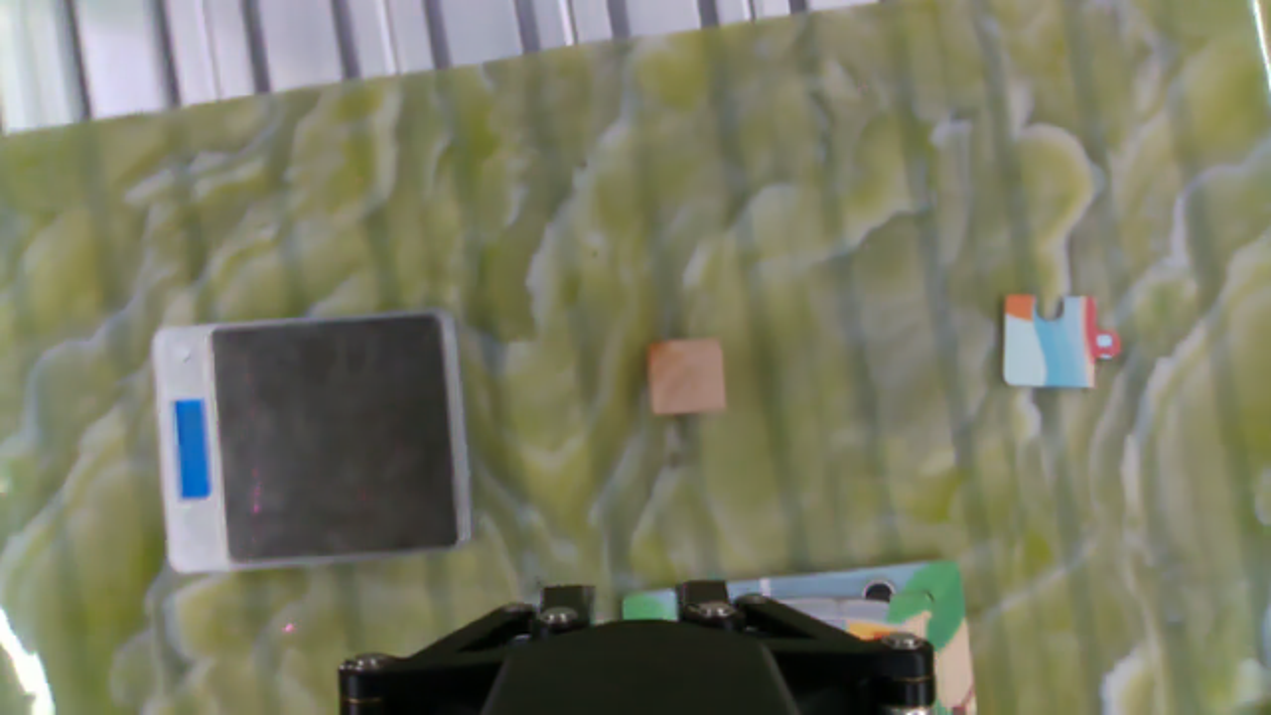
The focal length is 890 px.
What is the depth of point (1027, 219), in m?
0.394
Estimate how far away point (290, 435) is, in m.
0.374
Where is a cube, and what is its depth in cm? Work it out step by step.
Pixel: (686, 360)
Opposite edges: (683, 339), (689, 413)
Size in the image = √((689 − 683)² + (413 − 339)²) = 74 px
Actual size ≈ 3.2 cm
Distance from the camera = focal length × actual size ÷ size in the image = 890 × 3.2 ÷ 74 = 38.5 cm
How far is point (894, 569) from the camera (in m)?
0.390
